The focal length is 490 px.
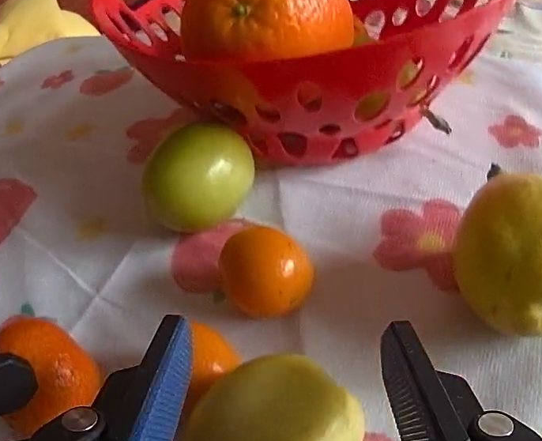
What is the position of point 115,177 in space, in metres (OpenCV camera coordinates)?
(-0.092, -0.025, 0.278)

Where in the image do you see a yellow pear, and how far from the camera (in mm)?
(531, 254), 137 mm

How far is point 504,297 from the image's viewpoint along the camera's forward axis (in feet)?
0.47

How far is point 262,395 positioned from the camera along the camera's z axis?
123 millimetres

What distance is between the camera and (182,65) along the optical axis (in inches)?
7.09

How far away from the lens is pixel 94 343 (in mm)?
193

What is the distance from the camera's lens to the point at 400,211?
230 mm

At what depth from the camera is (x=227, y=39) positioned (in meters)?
0.17

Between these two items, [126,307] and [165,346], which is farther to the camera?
[126,307]

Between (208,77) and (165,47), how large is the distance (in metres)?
0.13

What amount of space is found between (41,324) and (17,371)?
4.1 centimetres

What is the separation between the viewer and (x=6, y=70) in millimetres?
443

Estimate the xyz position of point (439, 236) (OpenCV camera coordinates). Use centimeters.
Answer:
(7.7, 0.8, 21.4)

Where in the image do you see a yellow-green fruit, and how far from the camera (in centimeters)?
(272,439), 11.4 centimeters

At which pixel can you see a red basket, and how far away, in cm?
[321,74], 17.3 cm

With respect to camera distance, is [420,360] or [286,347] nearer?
[420,360]

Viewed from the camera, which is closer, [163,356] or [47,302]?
[163,356]

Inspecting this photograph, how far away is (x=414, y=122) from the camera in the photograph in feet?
0.80

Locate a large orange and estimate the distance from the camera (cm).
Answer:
(267, 3), 16.6 cm

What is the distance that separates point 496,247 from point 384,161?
4.74 inches

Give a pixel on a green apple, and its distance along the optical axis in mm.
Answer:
[197,177], 206 mm

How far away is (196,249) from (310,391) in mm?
117
